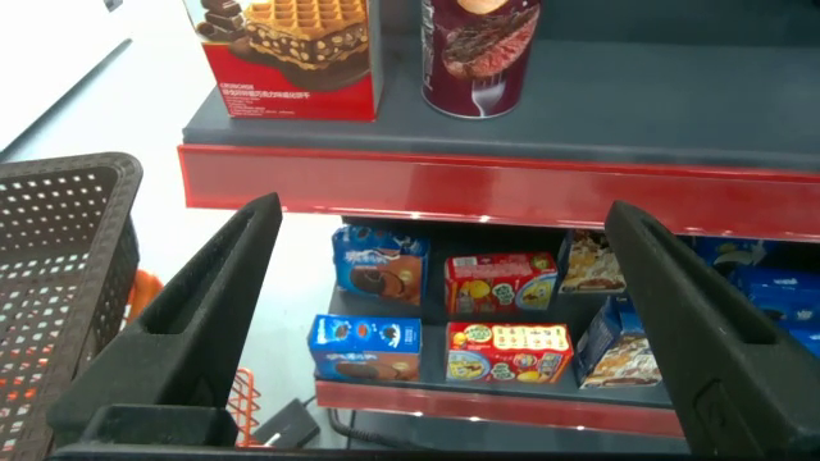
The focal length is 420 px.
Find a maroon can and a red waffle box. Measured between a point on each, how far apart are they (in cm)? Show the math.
Maroon can: pixel (477, 31), depth ≈ 21.8 cm
Red waffle box: pixel (291, 49), depth ≈ 22.4 cm
Difference across the image ≈ 9.9 cm
Depth difference = 22.4 − 21.8 = 0.6 cm
Distance = √(difference across the image² + depth difference²) = √(9.9² + 0.6²) = 9.9 cm
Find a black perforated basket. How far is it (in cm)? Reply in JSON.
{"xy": [69, 255], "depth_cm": 35.2}
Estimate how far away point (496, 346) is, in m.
0.486
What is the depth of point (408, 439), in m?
0.854
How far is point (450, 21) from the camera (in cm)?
21.8
